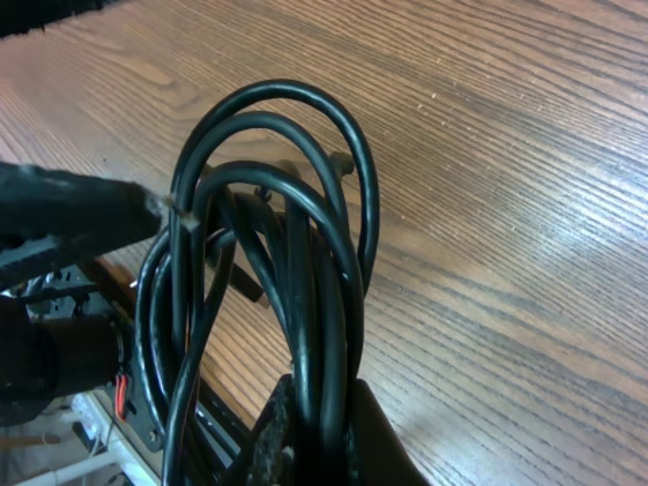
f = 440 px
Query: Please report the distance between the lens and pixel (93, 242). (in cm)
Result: 7.4 cm
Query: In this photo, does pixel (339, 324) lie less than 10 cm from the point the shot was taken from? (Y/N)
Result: Y
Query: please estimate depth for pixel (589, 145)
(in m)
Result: 0.232 m
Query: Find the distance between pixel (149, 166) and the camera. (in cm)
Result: 42.6 cm
